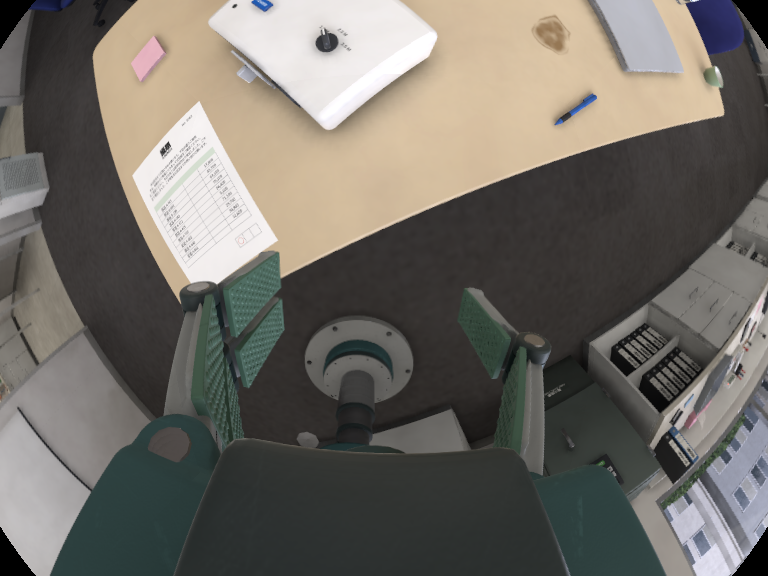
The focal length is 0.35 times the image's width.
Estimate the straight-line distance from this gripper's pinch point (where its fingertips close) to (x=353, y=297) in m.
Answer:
1.078

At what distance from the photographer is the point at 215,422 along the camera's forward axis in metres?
0.056

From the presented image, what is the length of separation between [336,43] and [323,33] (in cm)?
2.3

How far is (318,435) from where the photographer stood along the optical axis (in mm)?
1635

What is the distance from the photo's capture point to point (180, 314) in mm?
1253

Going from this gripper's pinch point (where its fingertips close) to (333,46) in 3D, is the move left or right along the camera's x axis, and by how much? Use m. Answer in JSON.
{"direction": "left", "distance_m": 0.052}

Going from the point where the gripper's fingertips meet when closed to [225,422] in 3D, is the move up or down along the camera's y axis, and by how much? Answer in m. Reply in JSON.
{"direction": "down", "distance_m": 0.030}

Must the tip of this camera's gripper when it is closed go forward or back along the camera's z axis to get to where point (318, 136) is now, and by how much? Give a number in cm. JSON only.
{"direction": "forward", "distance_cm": 17.8}

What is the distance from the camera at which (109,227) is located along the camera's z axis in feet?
3.344

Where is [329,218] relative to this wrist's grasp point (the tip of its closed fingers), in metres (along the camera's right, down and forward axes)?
(-0.075, -0.119, 0.228)

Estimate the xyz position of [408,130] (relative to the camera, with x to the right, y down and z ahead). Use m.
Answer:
(0.036, -0.232, 0.355)

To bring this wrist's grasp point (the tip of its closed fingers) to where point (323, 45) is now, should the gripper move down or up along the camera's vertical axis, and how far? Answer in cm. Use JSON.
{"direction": "up", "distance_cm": 30.2}

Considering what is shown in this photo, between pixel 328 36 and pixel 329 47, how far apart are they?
21 millimetres

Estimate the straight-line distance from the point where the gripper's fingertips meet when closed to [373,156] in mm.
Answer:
283

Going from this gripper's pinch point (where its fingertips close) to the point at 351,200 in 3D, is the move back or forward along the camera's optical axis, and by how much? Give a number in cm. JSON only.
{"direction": "forward", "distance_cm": 21.9}

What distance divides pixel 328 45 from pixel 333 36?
0.023 meters

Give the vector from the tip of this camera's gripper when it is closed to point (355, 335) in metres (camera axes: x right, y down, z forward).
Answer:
(-0.126, 0.212, 1.095)

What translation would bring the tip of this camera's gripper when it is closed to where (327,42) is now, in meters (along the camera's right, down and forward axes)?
(-0.056, -0.292, 0.041)

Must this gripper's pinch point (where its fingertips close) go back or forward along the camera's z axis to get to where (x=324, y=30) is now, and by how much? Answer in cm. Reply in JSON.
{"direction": "forward", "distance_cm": 3.4}

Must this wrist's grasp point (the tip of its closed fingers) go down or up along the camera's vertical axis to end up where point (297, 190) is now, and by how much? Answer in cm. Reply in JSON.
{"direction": "up", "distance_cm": 16.1}
